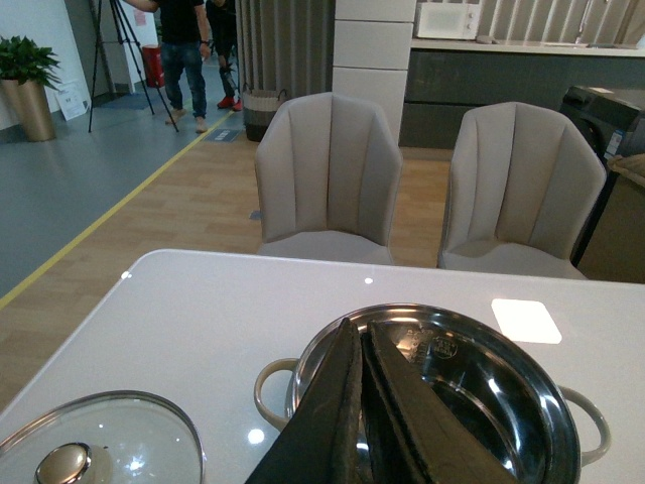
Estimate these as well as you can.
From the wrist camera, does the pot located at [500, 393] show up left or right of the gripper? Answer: It's right for the pot located at [500, 393].
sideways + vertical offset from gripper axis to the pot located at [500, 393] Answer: It's 17.5 cm to the right and 26.5 cm down.
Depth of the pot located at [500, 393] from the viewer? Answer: 41.0 cm, roughly.
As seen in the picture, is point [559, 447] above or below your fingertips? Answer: Point [559, 447] appears below the fingertips in the picture.
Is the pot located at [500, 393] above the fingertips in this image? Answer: No.
